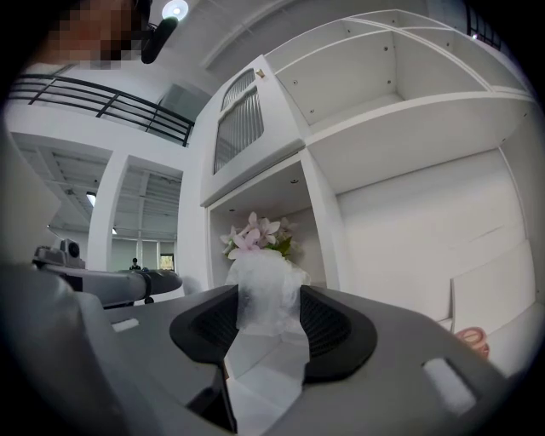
* **the spot at pixel (378,178) depth from viewpoint:** 27.5 cm
* **depth of the spot at pixel (289,269):** 9.4 cm
* **the spot at pixel (324,156) ↔ the spot at pixel (257,167) distance:** 11.3 cm
* **closer to camera (the spot at pixel (257,167) vs the spot at pixel (293,151)):** the spot at pixel (293,151)
* **Distance (the spot at pixel (293,151), the spot at pixel (289,269)):** 16.3 cm
* **distance the spot at pixel (378,178) to the spot at pixel (261,305):** 38.3 cm
